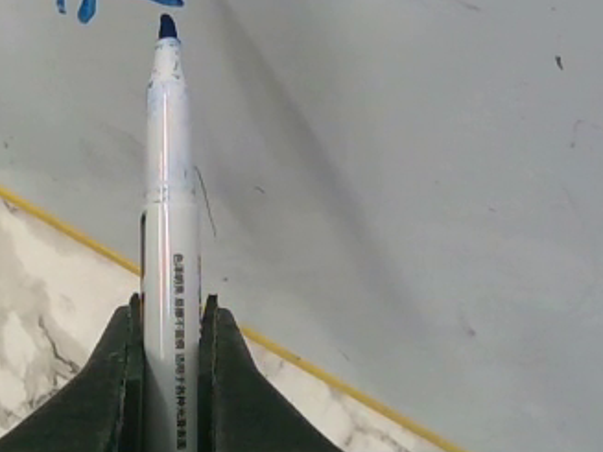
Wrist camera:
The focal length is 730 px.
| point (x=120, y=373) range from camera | 10 centimeters |
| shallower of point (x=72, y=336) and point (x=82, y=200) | point (x=82, y=200) |
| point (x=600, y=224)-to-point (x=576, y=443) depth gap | 8 centimeters |
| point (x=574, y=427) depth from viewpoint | 23 centimeters |
